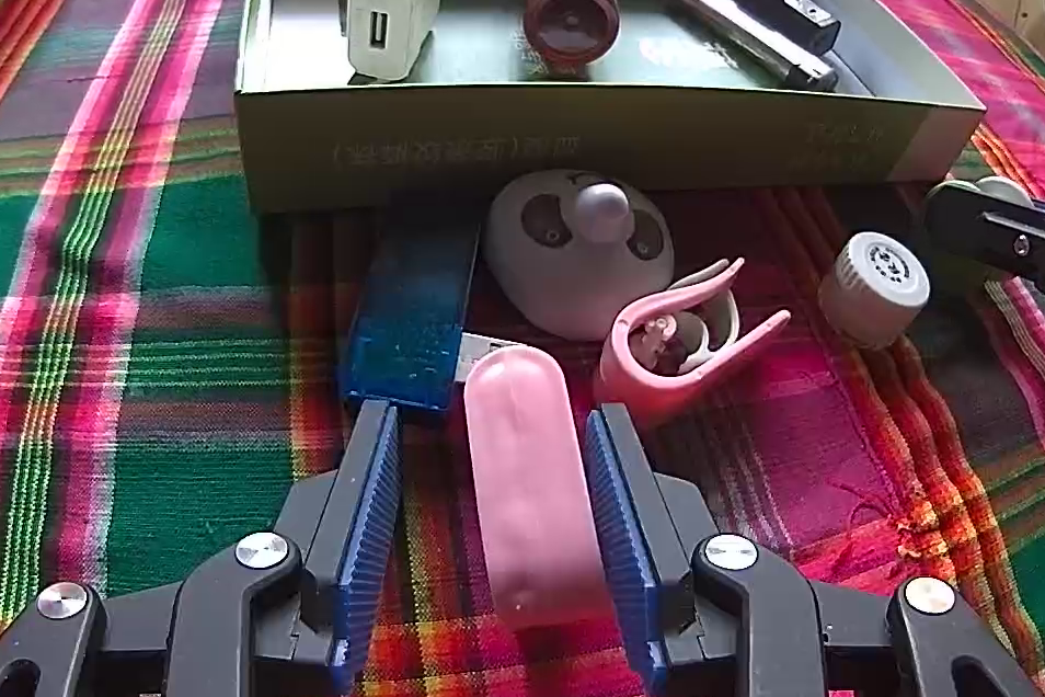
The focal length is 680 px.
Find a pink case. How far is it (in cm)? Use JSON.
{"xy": [536, 521], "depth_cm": 9.4}
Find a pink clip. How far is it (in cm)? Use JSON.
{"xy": [645, 323], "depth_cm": 13.4}
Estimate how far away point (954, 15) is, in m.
0.355
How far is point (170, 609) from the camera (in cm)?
6.8
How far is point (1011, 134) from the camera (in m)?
0.253
